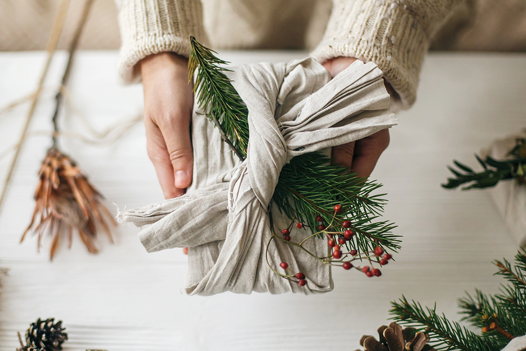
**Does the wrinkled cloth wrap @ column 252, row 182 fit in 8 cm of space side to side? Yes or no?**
no

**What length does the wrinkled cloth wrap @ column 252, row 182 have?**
31.0 cm

